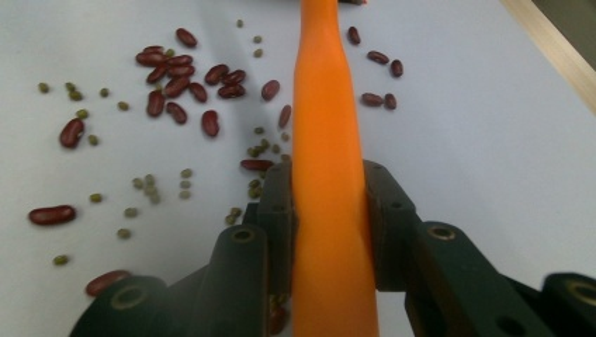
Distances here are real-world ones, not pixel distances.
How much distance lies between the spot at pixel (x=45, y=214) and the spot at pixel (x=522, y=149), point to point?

275 millimetres

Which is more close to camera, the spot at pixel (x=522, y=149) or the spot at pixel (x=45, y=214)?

the spot at pixel (x=45, y=214)

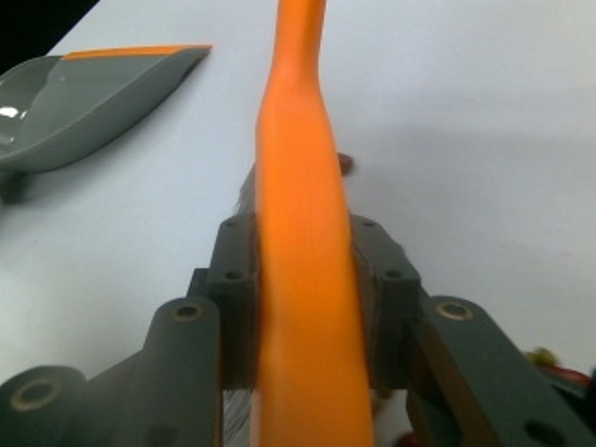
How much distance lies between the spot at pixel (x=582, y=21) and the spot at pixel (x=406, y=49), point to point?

70 millimetres

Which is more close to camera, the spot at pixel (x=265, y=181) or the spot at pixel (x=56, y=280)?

the spot at pixel (x=265, y=181)

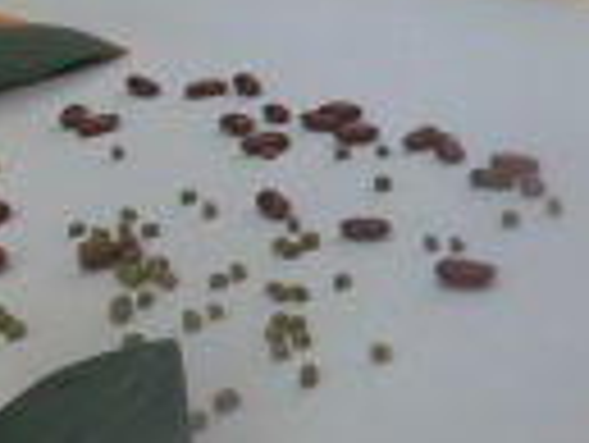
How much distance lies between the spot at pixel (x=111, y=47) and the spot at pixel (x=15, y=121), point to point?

66 millimetres

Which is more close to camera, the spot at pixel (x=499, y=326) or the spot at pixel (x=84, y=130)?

the spot at pixel (x=499, y=326)

